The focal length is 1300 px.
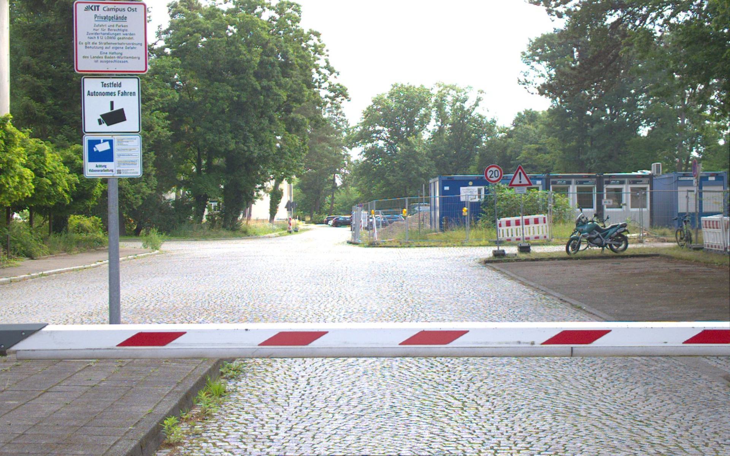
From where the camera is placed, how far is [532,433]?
9.30 metres

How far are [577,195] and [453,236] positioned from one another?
5947 millimetres

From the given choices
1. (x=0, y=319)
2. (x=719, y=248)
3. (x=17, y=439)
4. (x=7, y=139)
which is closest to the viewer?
(x=17, y=439)

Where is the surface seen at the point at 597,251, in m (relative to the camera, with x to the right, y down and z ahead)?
(7.62, 0.92, 42.24)

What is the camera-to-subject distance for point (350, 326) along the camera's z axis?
17.7 metres

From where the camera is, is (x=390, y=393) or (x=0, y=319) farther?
(x=0, y=319)

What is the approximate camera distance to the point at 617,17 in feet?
133

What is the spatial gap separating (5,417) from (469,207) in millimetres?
51095

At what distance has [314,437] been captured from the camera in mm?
9028

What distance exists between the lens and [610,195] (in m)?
59.3

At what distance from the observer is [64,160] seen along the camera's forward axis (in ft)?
148

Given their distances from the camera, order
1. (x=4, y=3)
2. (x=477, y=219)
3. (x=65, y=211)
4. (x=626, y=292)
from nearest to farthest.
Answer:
(x=626, y=292)
(x=65, y=211)
(x=4, y=3)
(x=477, y=219)

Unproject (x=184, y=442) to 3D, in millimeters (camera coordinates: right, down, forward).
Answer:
(-1155, 1417, 8472)

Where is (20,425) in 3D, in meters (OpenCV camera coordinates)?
(-2.18, 1.28, 8.32)

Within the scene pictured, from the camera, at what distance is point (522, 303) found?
2322 centimetres

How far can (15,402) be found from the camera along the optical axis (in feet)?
30.7

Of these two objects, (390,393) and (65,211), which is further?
(65,211)

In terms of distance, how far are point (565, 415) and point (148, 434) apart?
362cm

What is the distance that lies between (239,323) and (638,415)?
26.7 ft

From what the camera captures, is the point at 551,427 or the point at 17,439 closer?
the point at 17,439

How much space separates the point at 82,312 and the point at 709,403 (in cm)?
1077

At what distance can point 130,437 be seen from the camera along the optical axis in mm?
8070

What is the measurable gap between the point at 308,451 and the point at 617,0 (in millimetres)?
34282
